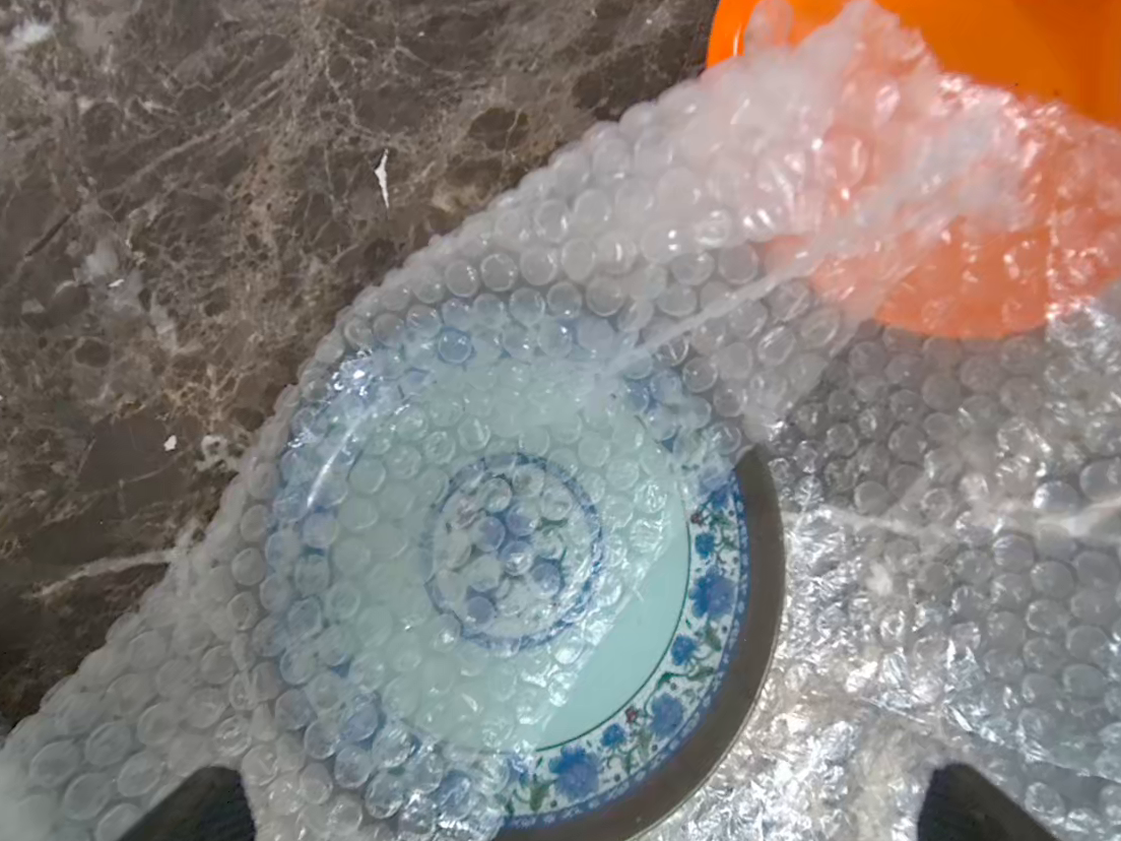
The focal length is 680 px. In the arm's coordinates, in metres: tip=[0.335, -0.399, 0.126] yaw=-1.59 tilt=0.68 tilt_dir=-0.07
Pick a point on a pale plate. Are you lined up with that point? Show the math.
Pale plate: pixel (628, 654)
Where the gripper would land if lowered straight down: (568, 685)
Offset right in the picture ≈ 0.018 m
Offset up in the picture ≈ 0.007 m
Picture right, in the arm's axes = (cos(yaw), sin(yaw)) = (cos(-1.59), sin(-1.59)) = (-0.019, -1.000)
Picture up, in the arm's axes = (-sin(yaw), cos(yaw)) = (1.000, -0.019)
Move = offset right × picture right + offset up × picture up = 0.018 × (-0.019, -1.000) + 0.007 × (1.000, -0.019) = (0.007, -0.018) m
New position = tip + move = (0.335, -0.399) + (0.007, -0.018) = (0.342, -0.417) m
Distance to move = √(0.007² + (-0.018)²) = 0.019 m
Lined up (within 0.02 m)? 0.019 < 0.02, so yes
